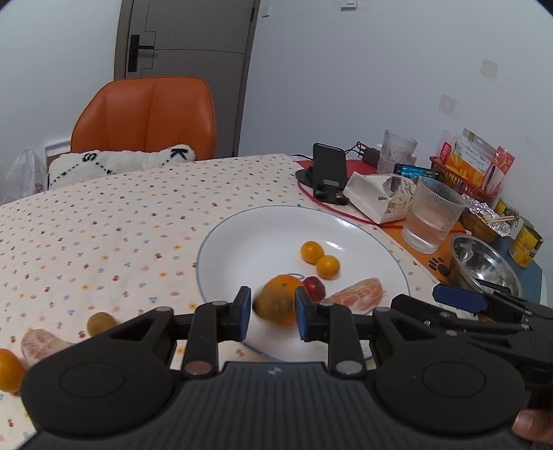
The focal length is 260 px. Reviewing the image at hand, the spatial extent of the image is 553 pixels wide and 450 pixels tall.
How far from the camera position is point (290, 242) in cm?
30.0

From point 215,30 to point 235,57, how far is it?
245 millimetres

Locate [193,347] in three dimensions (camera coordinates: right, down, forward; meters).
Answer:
(-0.025, 0.035, 0.070)

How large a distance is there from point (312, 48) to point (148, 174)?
105.1 cm

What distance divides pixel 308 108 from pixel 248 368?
4.152 ft

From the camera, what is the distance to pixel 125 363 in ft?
0.178

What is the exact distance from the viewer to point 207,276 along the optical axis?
0.211 meters

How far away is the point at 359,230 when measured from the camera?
29.8 cm

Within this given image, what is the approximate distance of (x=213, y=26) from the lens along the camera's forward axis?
119.0 cm

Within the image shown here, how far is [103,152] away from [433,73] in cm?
103.4

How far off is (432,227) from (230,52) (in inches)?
64.55

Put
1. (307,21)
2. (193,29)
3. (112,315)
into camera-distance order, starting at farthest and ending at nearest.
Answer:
(193,29)
(307,21)
(112,315)

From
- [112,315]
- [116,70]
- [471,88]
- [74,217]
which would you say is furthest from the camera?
[116,70]

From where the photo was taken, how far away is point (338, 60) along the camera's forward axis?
90.8 cm

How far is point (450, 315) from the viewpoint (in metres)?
0.126

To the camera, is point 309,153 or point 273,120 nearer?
point 309,153

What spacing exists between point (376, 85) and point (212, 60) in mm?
1089

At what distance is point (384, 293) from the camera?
0.241 meters

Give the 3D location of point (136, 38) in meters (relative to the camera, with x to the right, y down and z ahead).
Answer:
(-0.796, -1.104, 0.999)

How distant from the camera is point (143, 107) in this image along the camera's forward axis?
2.090ft

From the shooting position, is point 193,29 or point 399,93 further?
point 193,29

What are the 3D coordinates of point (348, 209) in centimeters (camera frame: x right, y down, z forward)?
(12.2, -3.7, 41.4)

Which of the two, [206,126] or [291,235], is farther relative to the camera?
[206,126]
